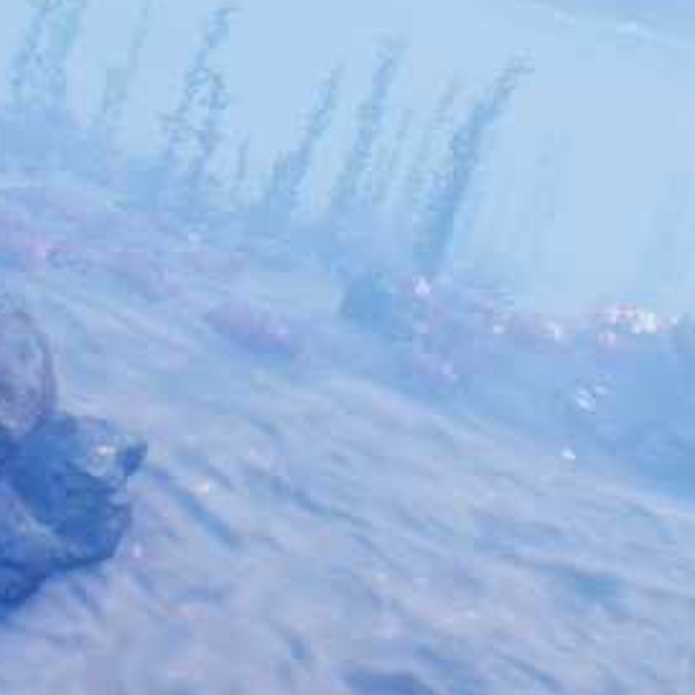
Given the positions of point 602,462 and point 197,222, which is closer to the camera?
point 602,462

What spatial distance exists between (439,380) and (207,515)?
9.28 m

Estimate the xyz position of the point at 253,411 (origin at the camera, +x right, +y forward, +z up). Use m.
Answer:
(-1.82, 15.64, -1.08)

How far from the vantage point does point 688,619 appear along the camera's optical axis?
12436 millimetres

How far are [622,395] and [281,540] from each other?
14011 mm

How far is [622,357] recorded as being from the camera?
76.0ft

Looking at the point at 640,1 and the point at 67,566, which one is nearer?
the point at 67,566

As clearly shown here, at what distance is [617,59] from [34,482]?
4733 centimetres

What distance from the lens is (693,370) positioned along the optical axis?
898 inches

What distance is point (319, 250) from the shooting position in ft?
91.5

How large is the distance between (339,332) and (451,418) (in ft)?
12.6

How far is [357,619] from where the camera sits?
1110 cm

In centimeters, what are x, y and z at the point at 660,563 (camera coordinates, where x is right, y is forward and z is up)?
(488, 1405, -325)

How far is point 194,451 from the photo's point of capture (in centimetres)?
1361

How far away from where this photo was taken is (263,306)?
21.7 meters

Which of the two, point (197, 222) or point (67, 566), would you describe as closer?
point (67, 566)

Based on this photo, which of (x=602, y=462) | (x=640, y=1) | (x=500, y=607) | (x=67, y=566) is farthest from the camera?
(x=640, y=1)

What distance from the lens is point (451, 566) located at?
43.0ft

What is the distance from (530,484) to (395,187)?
43748mm

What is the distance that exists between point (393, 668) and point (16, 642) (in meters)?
4.30

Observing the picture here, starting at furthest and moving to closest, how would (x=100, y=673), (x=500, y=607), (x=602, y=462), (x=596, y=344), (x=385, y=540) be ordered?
(x=596, y=344) > (x=602, y=462) > (x=385, y=540) > (x=500, y=607) > (x=100, y=673)

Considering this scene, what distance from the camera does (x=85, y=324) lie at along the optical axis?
16.4 m

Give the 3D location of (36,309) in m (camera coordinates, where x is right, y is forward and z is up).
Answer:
(-6.33, 16.20, 0.85)
